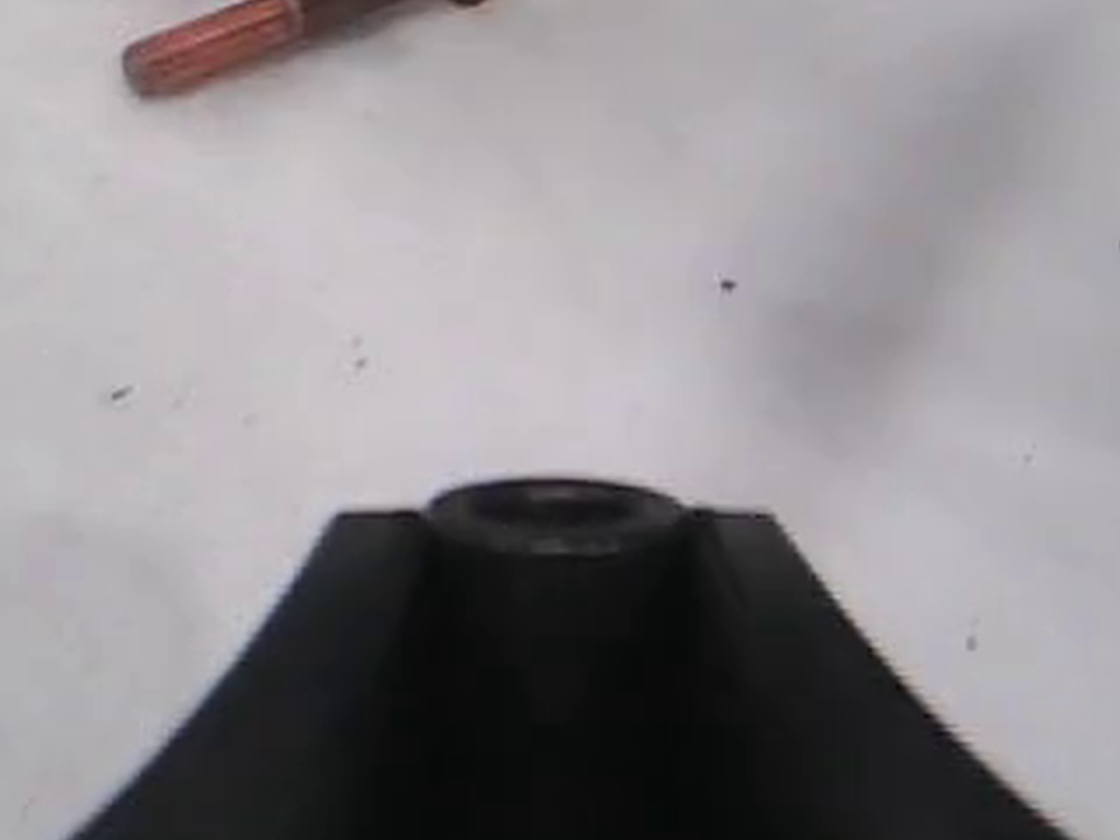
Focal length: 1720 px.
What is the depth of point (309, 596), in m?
0.101
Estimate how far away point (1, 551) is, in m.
0.216
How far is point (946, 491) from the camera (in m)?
0.270
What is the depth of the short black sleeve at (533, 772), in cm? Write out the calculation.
Real size ~ 1.5 cm
Edges: (436, 772), (678, 774)
Size in the image = sqrt((678 - 436)**2 + (774 - 772)**2) = 242 px
Distance = focal length * real size / size in the image = 1720 * 1.5 / 242 = 10.7 cm
